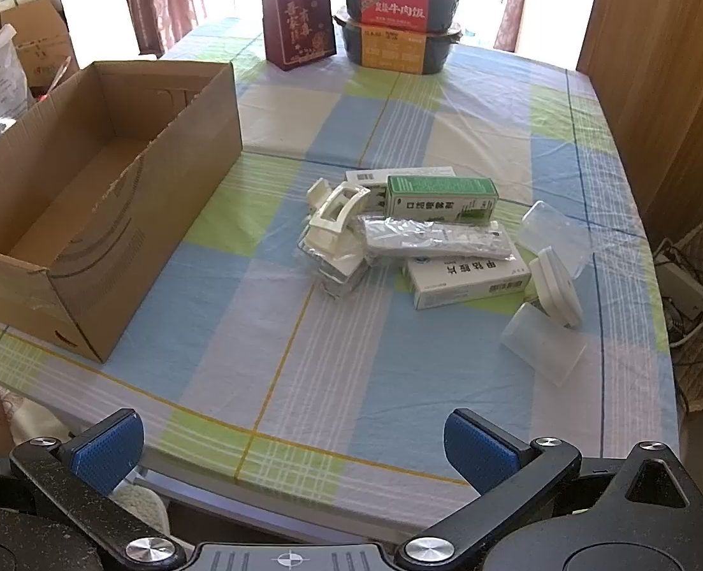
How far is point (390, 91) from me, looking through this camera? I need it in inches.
Around 27.2 in.
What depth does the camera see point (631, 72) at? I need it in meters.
I'd estimate 0.766 m.
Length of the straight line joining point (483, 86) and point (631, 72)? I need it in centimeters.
About 36.4 cm, straight-line.
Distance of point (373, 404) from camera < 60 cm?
yes
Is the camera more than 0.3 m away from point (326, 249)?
yes
